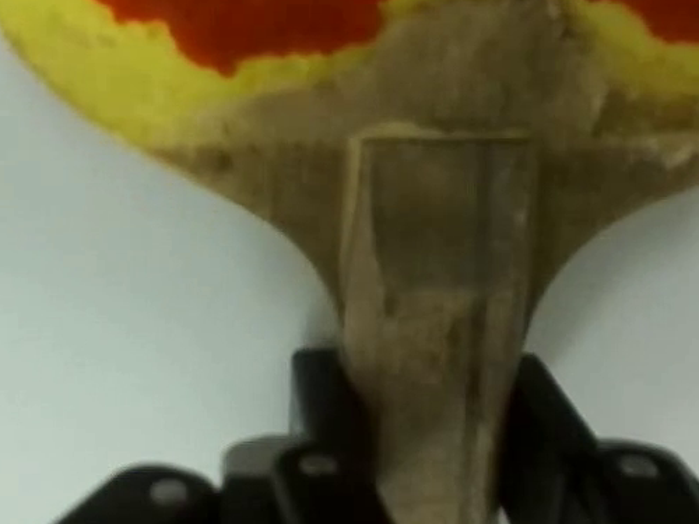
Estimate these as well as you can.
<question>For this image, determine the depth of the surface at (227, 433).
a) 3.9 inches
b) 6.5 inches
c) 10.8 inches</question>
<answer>b)</answer>
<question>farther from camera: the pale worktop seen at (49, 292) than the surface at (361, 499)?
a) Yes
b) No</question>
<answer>a)</answer>
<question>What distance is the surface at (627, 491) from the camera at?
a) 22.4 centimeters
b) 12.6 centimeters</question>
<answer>b)</answer>
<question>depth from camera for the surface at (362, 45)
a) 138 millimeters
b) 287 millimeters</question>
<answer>a)</answer>
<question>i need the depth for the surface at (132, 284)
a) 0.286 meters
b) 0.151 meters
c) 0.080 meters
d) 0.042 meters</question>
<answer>b)</answer>
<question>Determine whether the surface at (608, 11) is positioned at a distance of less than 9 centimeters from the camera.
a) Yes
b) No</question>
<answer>b)</answer>
